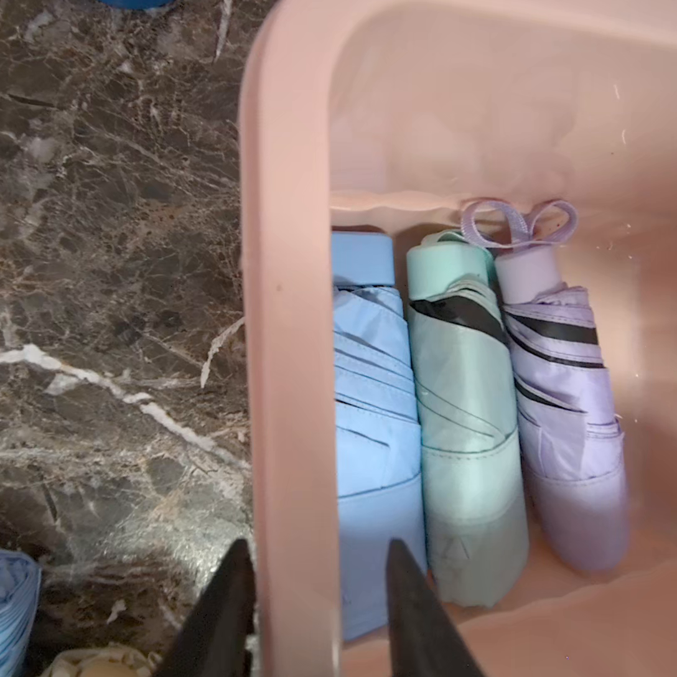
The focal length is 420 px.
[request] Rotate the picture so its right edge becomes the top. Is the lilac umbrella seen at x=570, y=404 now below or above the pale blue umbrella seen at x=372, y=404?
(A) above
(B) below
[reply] A
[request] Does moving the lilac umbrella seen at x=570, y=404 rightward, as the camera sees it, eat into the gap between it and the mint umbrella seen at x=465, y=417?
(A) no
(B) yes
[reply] A
